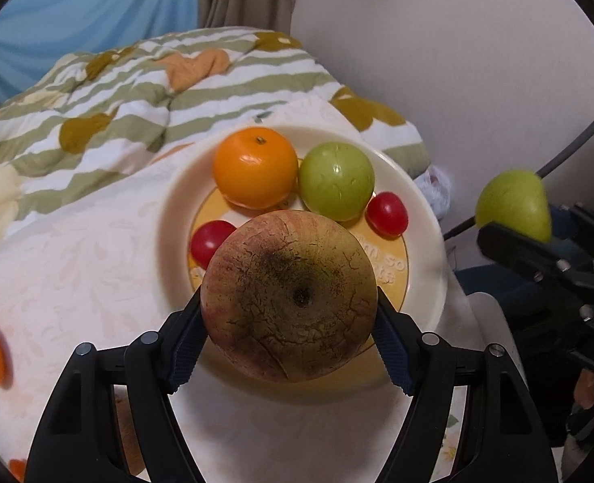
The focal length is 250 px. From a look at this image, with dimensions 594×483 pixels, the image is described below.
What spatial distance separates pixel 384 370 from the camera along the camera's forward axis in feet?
0.405

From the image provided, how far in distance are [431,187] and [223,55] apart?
2.358 ft

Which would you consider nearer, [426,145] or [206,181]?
[206,181]

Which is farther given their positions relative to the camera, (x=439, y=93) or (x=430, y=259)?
(x=439, y=93)

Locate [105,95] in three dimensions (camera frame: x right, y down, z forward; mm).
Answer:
(-545, -403, 456)

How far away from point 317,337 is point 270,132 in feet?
0.419

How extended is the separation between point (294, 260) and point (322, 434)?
13.0 centimetres

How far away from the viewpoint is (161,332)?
0.074 metres

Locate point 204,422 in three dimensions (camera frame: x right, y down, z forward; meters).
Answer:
(-0.056, 0.115, 0.117)

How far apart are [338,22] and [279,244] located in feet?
3.288

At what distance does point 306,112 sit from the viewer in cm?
23.8

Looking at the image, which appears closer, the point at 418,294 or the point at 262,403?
the point at 262,403

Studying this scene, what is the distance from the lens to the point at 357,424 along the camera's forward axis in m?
0.132

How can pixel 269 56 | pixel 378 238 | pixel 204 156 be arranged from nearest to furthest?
1. pixel 204 156
2. pixel 378 238
3. pixel 269 56

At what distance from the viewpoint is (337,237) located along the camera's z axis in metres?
0.089

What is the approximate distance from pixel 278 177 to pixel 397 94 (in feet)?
2.323

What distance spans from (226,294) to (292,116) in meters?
0.216

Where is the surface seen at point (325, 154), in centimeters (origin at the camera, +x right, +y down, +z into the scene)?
(1.9, -5.6, 15.4)

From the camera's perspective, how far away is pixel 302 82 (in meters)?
0.576

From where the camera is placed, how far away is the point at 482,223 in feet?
0.338

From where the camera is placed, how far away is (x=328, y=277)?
8.3 centimetres

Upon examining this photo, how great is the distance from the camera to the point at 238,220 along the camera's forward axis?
0.569 ft

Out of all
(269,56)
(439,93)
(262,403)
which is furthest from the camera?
(269,56)
